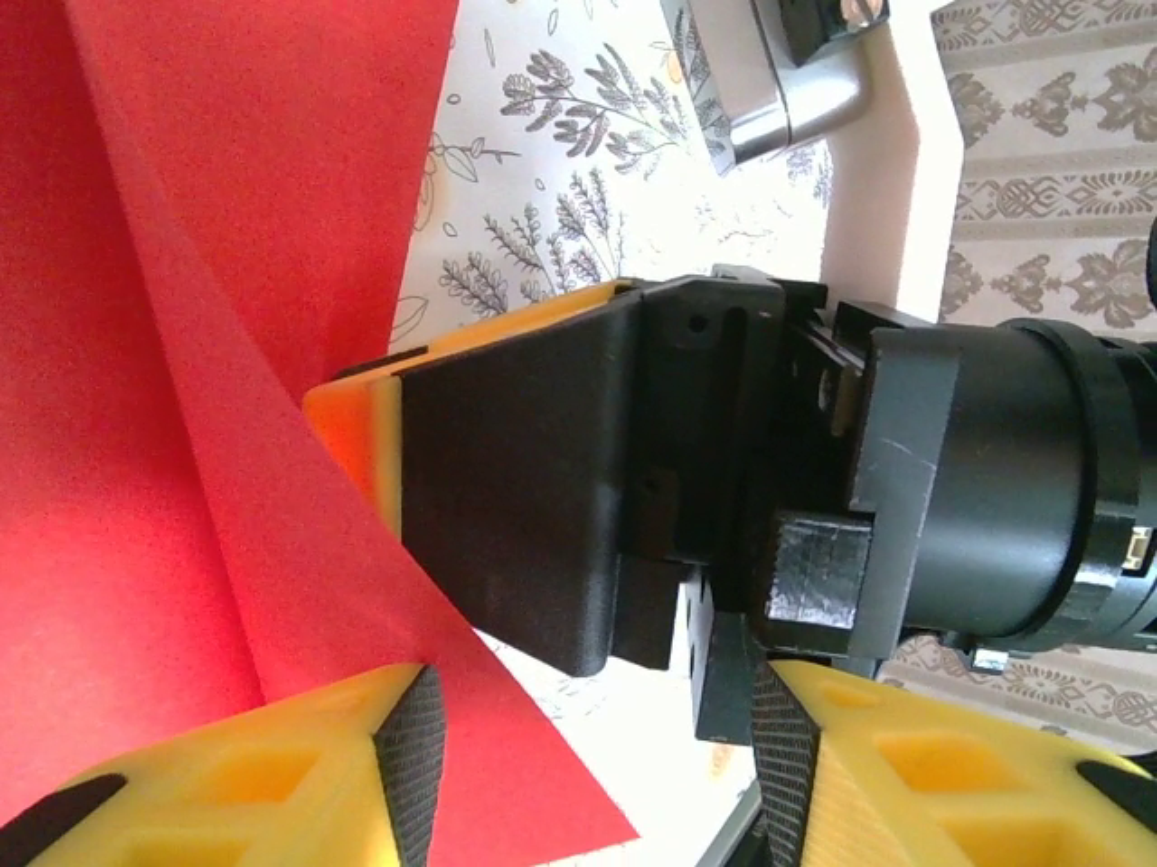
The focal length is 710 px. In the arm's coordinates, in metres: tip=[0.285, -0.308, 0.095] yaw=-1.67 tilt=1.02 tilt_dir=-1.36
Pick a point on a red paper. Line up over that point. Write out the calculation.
Red paper: pixel (199, 569)
Going straight down, the gripper lands at: (498, 658)
Gap right in the image ≈ -0.010 m
Gap up in the image ≈ 0.004 m
Image right, in the arm's axes = (cos(yaw), sin(yaw)) = (cos(-1.67), sin(-1.67)) = (-0.099, -0.995)
Image up, in the arm's axes = (-sin(yaw), cos(yaw)) = (0.995, -0.099)
Move = gap right × image right + gap up × image up = -0.010 × (-0.099, -0.995) + 0.004 × (0.995, -0.099) = (0.005, 0.010) m
Target = tip + move = (0.285, -0.308) + (0.005, 0.010) = (0.290, -0.298) m
Distance to move = √(0.005² + 0.010²) = 0.011 m
Lined up before moving (within 0.02 m)? 0.011 < 0.02, so yes
